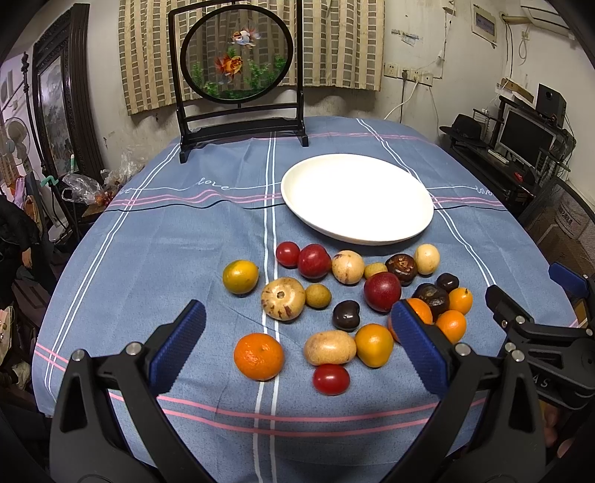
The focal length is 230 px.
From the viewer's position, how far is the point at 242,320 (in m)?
0.227

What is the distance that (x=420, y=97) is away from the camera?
106.1 cm

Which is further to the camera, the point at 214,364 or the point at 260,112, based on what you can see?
the point at 260,112

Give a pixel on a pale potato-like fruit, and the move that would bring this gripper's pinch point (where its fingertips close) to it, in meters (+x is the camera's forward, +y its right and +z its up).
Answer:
[330, 348], offset (0.040, 0.027, -0.058)

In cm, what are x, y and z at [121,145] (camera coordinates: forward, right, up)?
(110.9, -117.6, 60.4)

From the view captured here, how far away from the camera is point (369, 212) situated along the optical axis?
0.356 metres

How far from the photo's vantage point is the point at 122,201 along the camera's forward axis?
1.260 ft

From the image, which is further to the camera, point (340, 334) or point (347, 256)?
point (347, 256)

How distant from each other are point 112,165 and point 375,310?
5.813 ft

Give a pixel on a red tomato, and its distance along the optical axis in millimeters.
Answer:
(331, 379), 159 millimeters

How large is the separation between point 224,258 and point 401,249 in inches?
9.50

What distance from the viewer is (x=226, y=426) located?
13.2 cm

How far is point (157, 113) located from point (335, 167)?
1.242 metres

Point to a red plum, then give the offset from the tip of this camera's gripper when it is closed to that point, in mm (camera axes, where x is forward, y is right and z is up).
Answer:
[383,291], offset (84, 87, -22)

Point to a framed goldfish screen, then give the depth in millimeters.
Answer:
(237, 74), 481 millimeters

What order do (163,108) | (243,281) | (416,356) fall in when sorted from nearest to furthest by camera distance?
(416,356)
(243,281)
(163,108)

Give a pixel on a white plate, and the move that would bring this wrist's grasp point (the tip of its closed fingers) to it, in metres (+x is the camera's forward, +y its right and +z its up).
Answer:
(357, 199), offset (0.250, 0.104, 0.098)

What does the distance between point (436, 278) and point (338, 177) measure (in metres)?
0.259

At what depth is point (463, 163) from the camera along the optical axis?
1002mm

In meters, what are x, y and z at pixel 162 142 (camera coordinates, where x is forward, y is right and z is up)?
(1.148, -0.832, 0.576)

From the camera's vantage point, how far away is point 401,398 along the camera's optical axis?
154mm

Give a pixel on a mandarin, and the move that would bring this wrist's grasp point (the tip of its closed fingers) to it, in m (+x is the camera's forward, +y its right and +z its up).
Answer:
[257,356], offset (0.039, -0.032, -0.066)

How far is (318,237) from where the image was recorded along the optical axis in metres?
0.320
